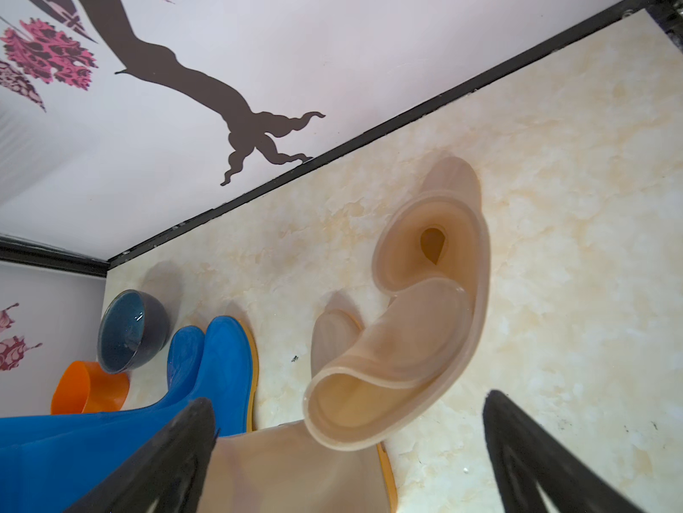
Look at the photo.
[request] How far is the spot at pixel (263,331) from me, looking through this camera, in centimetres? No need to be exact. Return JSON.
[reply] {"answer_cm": 49}
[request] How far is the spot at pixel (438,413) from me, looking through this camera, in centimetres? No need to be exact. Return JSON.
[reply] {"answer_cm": 35}
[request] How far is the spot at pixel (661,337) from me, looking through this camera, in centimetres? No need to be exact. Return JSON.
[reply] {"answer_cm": 28}
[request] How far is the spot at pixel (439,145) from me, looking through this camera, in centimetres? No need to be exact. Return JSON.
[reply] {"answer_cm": 42}
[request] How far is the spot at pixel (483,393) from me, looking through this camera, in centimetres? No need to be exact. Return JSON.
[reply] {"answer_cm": 33}
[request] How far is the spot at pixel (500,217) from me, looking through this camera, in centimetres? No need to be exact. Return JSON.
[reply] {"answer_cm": 36}
